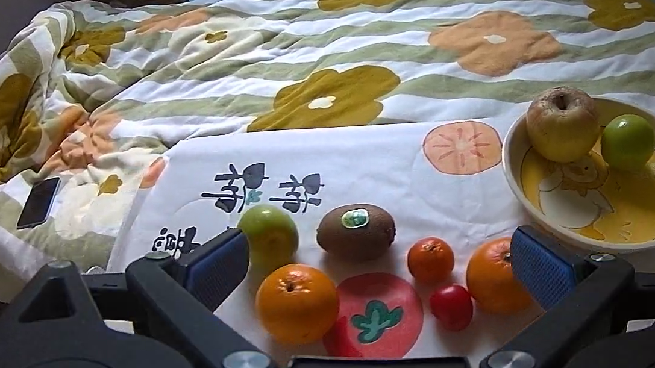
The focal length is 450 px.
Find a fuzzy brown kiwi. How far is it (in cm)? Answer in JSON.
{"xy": [355, 231], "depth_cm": 34.6}
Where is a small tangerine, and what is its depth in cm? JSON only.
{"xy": [431, 259], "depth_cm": 32.7}
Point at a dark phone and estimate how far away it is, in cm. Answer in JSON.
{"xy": [39, 202], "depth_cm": 71.6}
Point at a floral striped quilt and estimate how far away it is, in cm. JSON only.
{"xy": [387, 39], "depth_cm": 100.8}
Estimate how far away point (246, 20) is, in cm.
119.6
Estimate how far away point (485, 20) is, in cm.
103.9
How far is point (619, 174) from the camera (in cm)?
38.8
